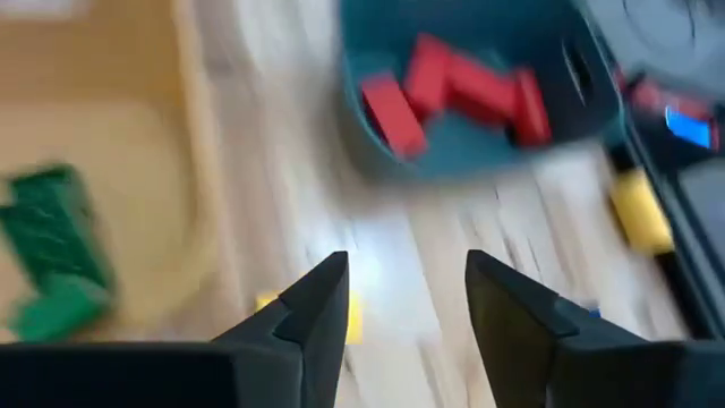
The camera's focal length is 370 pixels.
Prompt: After a left-right mirror of this image, would the yellow block @ (646, 226) sit in the right or left half?
Response: Left.

Prompt: If a printed copy of the photo were rotated by 180 degrees twice, where would the yellow tray @ (104, 92) be, left or right?
Response: Left.

Prompt: To set a cup down as far from the yellow block @ (646, 226) as possible, which side of the image should it go on, left or right?
Response: Left.

